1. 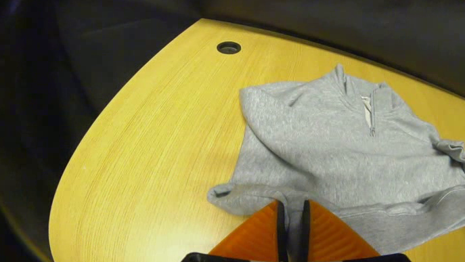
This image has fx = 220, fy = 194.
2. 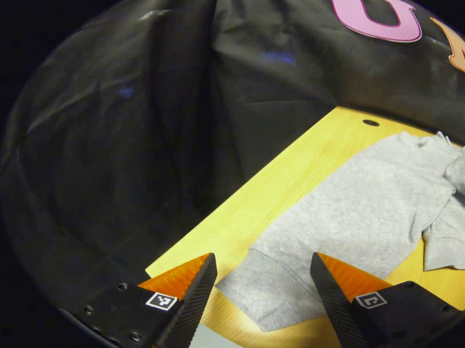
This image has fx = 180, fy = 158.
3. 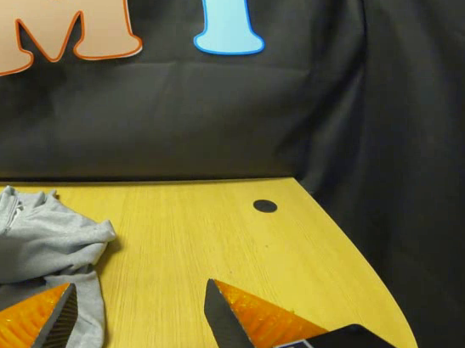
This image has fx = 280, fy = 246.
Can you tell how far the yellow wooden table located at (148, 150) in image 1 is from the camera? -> 11.7 inches
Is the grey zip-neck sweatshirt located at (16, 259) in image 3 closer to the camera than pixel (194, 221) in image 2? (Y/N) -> Y
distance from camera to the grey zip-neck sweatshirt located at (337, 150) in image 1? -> 10.0 inches
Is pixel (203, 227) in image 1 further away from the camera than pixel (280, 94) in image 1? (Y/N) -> N
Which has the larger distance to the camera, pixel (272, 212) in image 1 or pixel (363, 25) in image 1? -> pixel (363, 25) in image 1
